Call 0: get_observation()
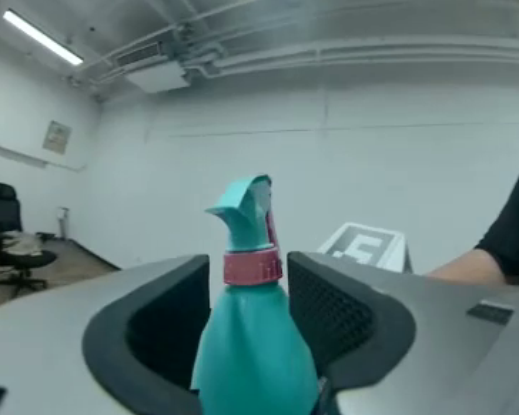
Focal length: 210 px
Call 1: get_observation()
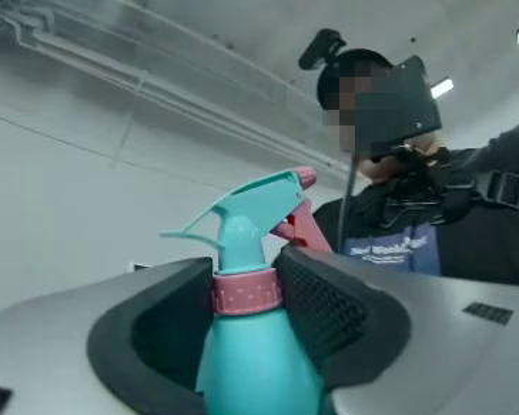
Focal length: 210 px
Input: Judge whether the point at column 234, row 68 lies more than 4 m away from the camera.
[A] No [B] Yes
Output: A
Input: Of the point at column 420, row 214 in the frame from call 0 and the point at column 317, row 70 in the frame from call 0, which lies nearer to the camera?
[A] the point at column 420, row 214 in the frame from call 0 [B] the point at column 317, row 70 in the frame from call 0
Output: A
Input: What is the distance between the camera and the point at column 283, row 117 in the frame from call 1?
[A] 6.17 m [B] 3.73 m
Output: B
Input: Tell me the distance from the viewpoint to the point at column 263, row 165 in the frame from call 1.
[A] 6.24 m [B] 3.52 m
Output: B
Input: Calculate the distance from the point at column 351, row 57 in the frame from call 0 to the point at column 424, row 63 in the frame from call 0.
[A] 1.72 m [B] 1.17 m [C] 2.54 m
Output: B
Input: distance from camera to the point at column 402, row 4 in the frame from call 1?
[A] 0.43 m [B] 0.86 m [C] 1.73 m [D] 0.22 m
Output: C
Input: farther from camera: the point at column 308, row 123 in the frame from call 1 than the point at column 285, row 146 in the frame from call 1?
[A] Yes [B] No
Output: A
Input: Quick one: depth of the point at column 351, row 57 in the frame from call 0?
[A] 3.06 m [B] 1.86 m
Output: B
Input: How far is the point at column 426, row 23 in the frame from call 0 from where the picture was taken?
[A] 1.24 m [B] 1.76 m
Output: B
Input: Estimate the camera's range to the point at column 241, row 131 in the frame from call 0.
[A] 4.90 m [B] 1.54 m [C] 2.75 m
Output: C
